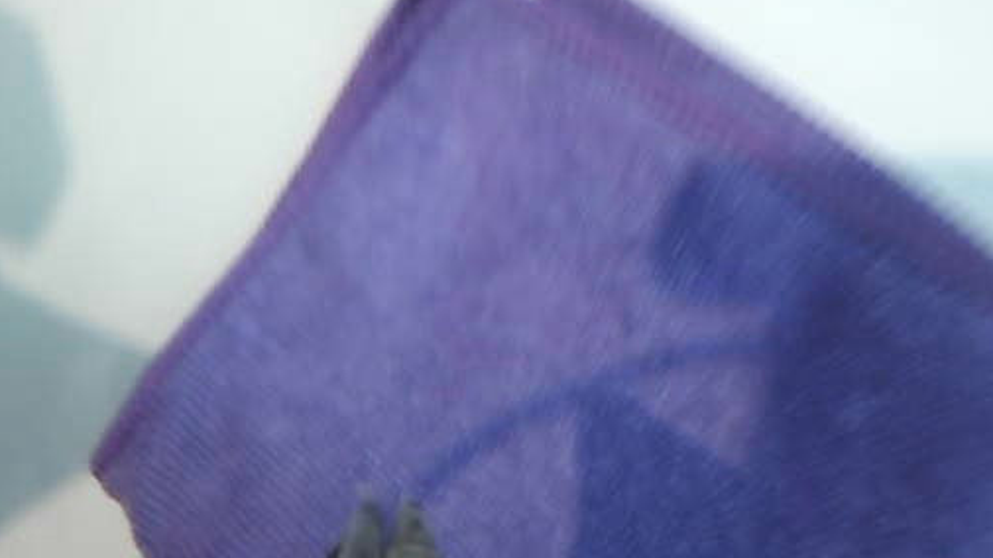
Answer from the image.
**What lateral offset separates the cloth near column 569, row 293 from the gripper's fingertips?**
right by 2.6cm

**how far is the cloth in front of gripper along the direction its pointing**
7.7cm

